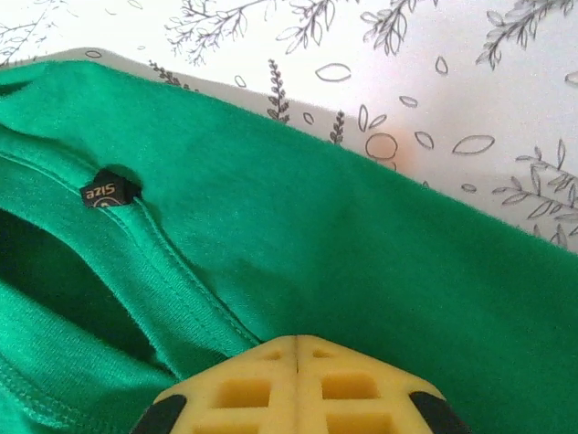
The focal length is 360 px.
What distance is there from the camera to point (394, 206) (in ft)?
0.316

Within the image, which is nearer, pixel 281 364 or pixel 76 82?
pixel 281 364

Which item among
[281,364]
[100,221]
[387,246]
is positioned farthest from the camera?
[100,221]

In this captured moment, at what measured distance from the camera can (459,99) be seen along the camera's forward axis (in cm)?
9.8

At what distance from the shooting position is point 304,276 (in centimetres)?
9.9

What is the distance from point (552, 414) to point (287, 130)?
0.100 m

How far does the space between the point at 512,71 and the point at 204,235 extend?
0.317ft

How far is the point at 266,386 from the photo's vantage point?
7.2cm

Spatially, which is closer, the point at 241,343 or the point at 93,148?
the point at 241,343

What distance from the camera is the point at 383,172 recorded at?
0.321 feet

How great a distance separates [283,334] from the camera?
0.318 ft

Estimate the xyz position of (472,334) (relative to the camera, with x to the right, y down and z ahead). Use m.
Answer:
(0.047, 0.030, 0.090)

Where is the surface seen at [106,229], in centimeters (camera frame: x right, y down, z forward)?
(-5.9, 0.4, 11.5)

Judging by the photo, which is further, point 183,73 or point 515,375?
point 183,73

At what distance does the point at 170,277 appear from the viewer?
0.105m

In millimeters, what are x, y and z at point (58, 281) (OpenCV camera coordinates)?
(-77, 22, 119)

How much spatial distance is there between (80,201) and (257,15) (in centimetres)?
8.3

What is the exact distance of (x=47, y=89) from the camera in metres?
0.123

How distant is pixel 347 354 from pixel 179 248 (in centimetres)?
5.7

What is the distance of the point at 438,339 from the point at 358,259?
0.029 m

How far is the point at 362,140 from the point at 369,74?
0.019 metres

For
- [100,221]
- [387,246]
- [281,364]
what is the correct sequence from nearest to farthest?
1. [281,364]
2. [387,246]
3. [100,221]

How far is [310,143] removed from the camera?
10.3 centimetres
